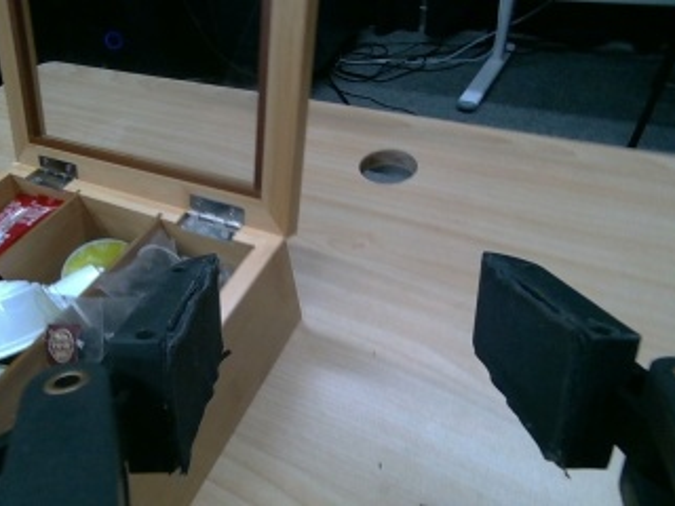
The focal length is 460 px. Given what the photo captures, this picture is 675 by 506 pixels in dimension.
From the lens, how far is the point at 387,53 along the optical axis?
1983 millimetres

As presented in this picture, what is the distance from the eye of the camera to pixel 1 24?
0.281 meters

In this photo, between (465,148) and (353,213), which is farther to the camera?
(465,148)

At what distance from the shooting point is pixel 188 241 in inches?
10.28

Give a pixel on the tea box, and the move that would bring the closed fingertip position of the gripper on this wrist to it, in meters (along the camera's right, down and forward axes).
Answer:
[271,285], offset (-0.038, 0.011, 0.134)

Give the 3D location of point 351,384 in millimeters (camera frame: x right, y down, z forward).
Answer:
(8, 76, 264)

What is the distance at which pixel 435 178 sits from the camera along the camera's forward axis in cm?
38.8

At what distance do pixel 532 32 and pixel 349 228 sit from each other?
1935mm

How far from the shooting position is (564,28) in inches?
73.20

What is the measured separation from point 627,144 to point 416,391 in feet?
4.927

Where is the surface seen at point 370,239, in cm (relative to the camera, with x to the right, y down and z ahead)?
(2.4, -1.0, 34.4)

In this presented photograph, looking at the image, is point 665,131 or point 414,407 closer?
point 414,407

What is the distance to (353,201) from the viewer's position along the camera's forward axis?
37.5 cm

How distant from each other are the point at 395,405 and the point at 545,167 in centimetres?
24.7

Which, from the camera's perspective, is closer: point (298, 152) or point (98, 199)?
point (298, 152)

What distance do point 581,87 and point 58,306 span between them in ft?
6.123

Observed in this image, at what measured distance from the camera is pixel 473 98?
1628 mm

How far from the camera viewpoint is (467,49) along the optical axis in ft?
6.299
